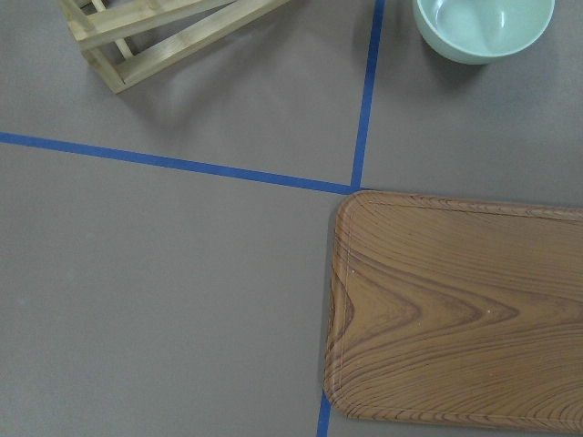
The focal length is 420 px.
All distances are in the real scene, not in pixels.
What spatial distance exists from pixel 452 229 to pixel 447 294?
0.208ft

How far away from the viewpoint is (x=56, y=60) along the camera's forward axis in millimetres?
438

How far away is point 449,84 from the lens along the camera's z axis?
0.448 m

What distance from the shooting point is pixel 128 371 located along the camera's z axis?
1.320 ft

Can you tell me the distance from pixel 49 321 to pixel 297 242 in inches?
9.85

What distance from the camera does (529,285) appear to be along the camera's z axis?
0.414 meters

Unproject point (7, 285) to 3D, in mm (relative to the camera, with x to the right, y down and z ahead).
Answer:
(-275, 62, 409)

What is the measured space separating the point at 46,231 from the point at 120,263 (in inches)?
3.14

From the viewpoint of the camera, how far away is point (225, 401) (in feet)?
1.318

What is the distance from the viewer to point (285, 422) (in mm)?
401

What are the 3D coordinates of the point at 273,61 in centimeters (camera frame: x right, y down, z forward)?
(-1.9, -16.7, 44.4)

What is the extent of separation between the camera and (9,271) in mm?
410

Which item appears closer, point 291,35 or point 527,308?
point 527,308

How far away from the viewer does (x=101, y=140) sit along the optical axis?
1.407 ft

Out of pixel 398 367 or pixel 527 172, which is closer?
pixel 398 367

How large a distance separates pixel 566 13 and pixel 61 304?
0.610 m

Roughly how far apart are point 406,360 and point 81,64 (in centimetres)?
44.2

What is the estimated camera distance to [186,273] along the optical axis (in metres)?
0.415

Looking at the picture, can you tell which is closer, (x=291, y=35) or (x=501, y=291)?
(x=501, y=291)

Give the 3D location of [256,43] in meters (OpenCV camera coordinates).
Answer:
(-0.037, -0.187, 0.446)

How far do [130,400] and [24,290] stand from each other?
148mm
